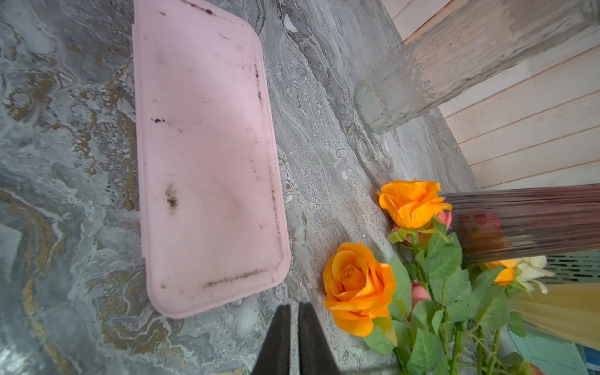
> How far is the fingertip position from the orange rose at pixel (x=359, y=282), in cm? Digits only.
9.8
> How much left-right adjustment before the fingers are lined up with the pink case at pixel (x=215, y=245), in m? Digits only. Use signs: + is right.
-0.047
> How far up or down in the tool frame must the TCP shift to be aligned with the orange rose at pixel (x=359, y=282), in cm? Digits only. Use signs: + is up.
-5.4
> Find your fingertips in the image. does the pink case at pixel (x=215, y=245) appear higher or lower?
higher
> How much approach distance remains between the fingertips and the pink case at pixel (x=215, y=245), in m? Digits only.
0.035
